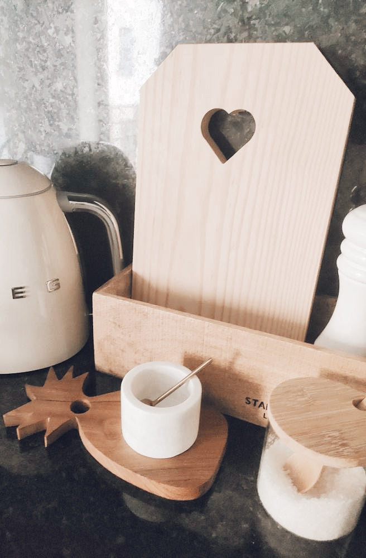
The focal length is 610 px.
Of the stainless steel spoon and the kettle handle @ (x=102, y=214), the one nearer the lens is the stainless steel spoon.
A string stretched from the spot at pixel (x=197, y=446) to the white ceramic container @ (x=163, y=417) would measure 6 cm.
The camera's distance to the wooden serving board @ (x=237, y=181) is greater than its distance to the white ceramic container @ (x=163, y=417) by 9 cm.
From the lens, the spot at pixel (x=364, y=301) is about 55 cm away.
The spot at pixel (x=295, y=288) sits 59 cm from the camera.
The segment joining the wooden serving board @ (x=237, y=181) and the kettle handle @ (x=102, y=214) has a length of 15 cm.
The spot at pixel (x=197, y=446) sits 54 cm from the camera.
